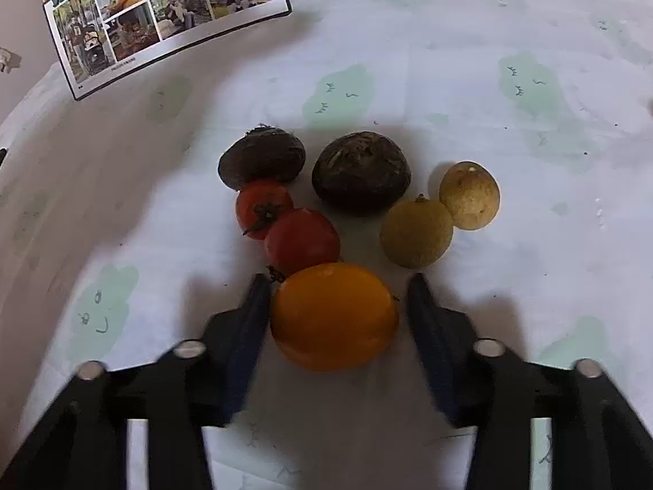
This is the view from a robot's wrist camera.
With the gripper camera view in mind, would the orange at pixel <332, 314> be narrower than 8 centimeters? (Y/N)
Answer:
Y
In the camera's frame, what displacement brings the orange at pixel <332, 314> to where the brown-green round fruit at pixel <417, 229> is? Give left/right, up/down and forward/back. (Unit: cm)
Answer:
right by 3.0, up by 2.3, forward by 2.3
Going from the dark brown fruit at pixel <360, 173> to the brown-green round fruit at pixel <417, 229>, what are the camera-frame left/right, up/down and forward/back distances? (Unit: cm)
Answer:
right by 1.9, down by 2.1, back by 2.1
Considering only width, is the brown-green round fruit at pixel <417, 229> too wide to pass between fingers opened to 5 centimeters? (Y/N)
Answer:
N
